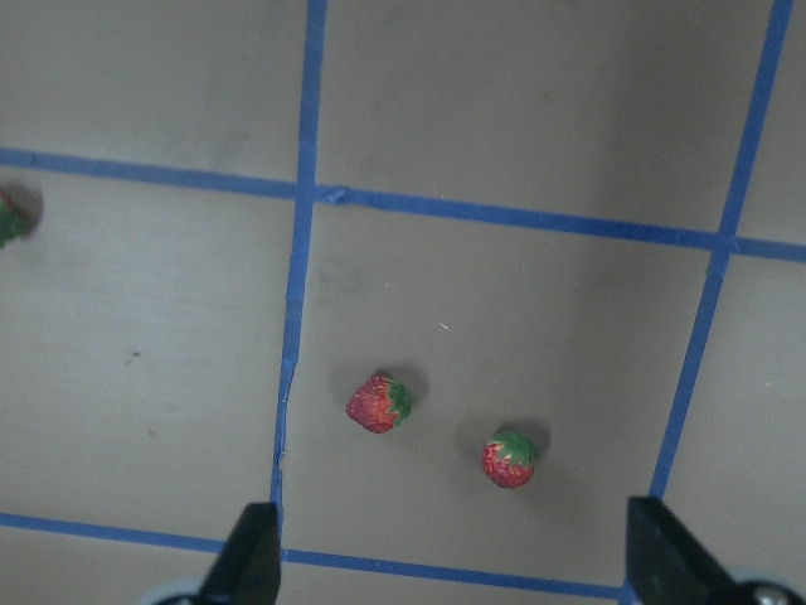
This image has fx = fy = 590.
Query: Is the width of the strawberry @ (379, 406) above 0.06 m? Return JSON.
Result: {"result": false}
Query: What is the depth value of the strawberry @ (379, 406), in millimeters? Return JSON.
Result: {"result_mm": 327}
